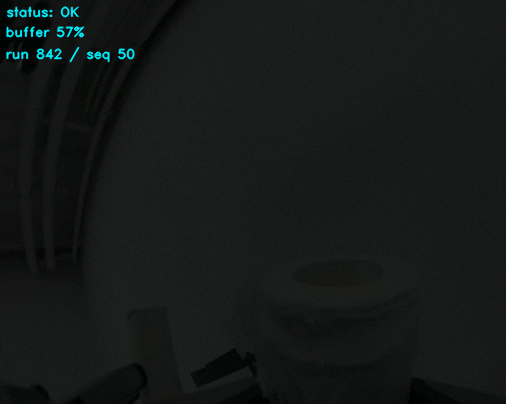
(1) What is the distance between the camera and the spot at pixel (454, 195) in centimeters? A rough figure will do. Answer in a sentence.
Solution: The range from the camera to the spot at pixel (454, 195) is 16 centimeters.
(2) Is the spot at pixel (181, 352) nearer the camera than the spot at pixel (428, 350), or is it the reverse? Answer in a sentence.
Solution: Comparing how far the spot at pixel (181, 352) and the spot at pixel (428, 350) are from the camera, the nearer is the spot at pixel (428, 350).
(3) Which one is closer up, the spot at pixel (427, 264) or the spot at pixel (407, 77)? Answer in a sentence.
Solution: When the spot at pixel (427, 264) and the spot at pixel (407, 77) are compared by distance to the camera, the closer is the spot at pixel (427, 264).
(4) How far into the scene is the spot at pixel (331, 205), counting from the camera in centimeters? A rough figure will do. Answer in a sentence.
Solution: Relative to the camera, the spot at pixel (331, 205) sits at a depth of 27 centimeters.
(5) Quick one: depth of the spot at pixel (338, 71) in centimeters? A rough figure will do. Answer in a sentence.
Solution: The depth at the spot at pixel (338, 71) is 31 centimeters.
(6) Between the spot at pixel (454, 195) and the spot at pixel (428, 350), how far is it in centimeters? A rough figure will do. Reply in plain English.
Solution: Straight-line distance, the spot at pixel (428, 350) to the spot at pixel (454, 195): 17 centimeters.
